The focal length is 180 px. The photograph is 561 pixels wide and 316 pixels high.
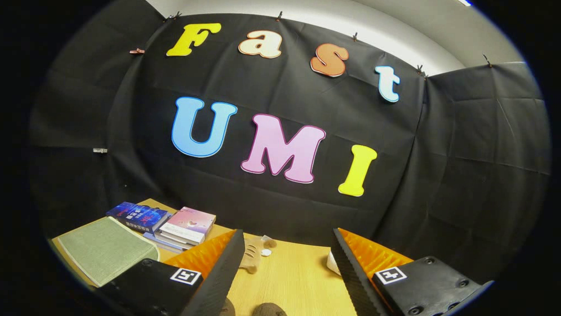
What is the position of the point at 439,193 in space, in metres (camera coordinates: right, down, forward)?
(0.865, 0.221, 0.688)

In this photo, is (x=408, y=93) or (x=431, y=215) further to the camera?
(x=408, y=93)

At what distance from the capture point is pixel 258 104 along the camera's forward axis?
0.862 meters

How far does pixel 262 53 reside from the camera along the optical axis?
2.797 ft

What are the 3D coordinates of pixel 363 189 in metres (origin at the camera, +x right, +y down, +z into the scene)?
(0.454, 0.201, 0.912)

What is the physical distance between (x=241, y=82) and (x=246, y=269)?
0.953 metres

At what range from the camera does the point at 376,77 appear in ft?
2.966

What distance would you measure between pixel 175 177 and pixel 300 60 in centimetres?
99.6

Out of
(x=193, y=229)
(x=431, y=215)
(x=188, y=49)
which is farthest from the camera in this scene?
(x=188, y=49)

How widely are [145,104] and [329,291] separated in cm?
137.3

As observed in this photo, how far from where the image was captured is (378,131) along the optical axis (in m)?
0.909

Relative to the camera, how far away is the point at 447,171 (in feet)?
2.260

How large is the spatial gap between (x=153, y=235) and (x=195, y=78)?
0.898m

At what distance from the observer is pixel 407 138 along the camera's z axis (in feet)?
3.041

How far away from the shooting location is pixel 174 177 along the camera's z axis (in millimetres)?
870

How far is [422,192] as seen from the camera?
0.793m

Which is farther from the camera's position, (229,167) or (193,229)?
(229,167)

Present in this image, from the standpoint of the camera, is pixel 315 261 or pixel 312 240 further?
pixel 312 240

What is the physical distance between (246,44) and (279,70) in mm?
292

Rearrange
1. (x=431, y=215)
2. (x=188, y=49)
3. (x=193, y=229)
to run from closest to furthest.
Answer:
(x=193, y=229) < (x=431, y=215) < (x=188, y=49)

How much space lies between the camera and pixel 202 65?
2.747ft

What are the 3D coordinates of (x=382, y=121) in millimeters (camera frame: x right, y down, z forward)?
(587, -243, 911)

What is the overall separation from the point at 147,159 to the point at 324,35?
1372 millimetres
